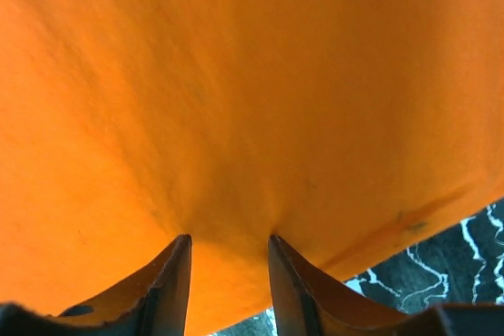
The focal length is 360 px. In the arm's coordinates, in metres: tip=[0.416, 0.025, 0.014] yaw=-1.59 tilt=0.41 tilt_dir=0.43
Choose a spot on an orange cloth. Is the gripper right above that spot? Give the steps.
Orange cloth: at (334, 113)
Where the gripper would land: (230, 240)
Offset right in the picture: about 0.035 m
Offset up in the picture: about 0.056 m
Picture right, in the arm's axes = (cos(yaw), sin(yaw)) = (cos(-1.59), sin(-1.59)) = (-0.019, -1.000)
Picture up, in the arm's axes = (-sin(yaw), cos(yaw)) = (1.000, -0.019)
Move = offset right * picture right + offset up * picture up = 0.035 * (-0.019, -1.000) + 0.056 * (1.000, -0.019) = (0.055, -0.036) m
Target = tip + move = (0.416, 0.025) + (0.055, -0.036) = (0.471, -0.011) m
Length of the move = sqrt(0.055^2 + (-0.036)^2) = 0.066 m
Lined up (within 0.02 m)? 0.066 >= 0.02, so no
